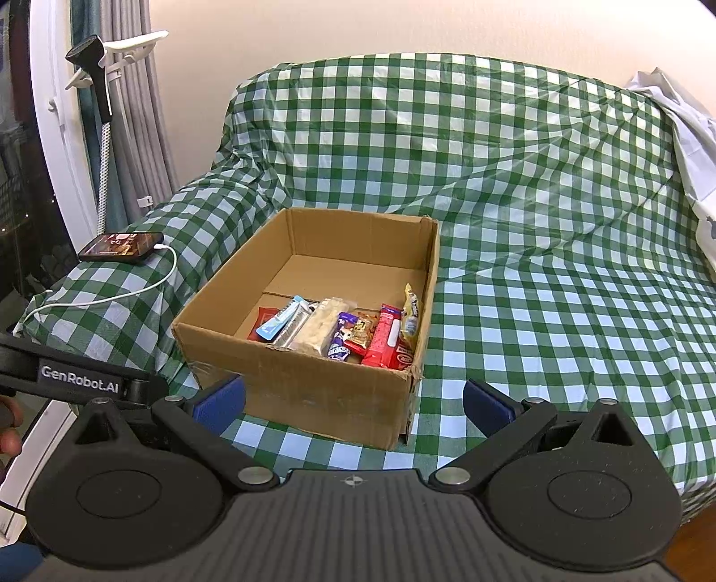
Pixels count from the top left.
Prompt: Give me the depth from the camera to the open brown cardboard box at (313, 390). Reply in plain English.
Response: About 32.6 cm from the camera.

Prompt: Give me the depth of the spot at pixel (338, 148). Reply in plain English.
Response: About 72.5 cm from the camera.

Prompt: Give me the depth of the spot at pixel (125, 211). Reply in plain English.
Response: About 81.4 cm from the camera.

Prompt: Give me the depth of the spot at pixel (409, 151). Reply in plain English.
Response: About 69.5 cm from the camera.

